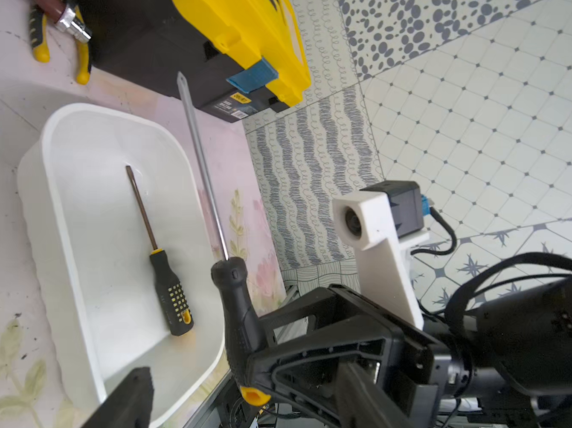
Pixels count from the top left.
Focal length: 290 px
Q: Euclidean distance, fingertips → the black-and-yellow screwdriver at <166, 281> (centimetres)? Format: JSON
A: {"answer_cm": 24.6}
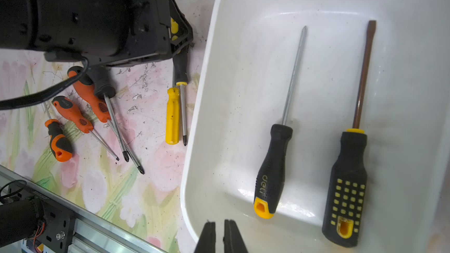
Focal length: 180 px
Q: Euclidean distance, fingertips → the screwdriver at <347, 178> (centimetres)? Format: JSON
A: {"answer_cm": 12.4}
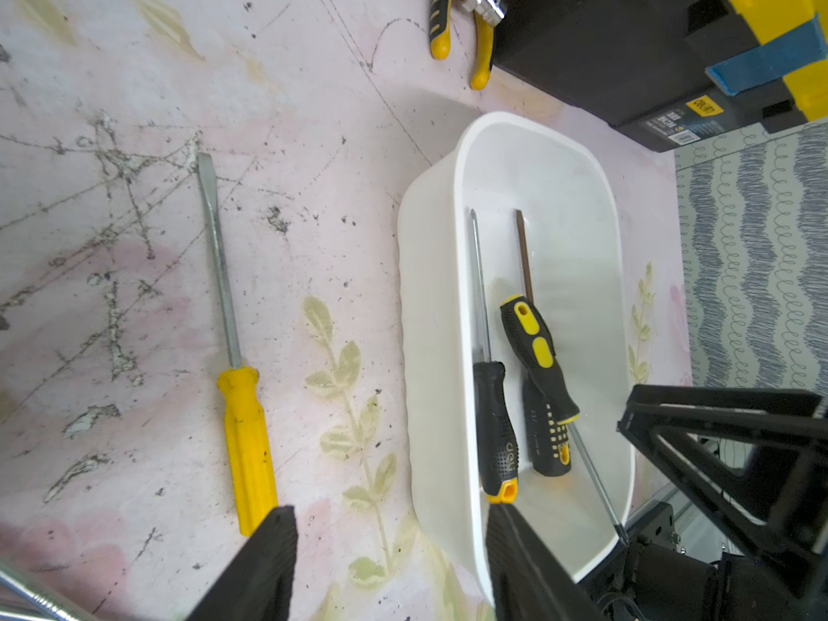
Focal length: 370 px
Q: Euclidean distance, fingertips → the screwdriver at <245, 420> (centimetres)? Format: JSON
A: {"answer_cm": 9.3}
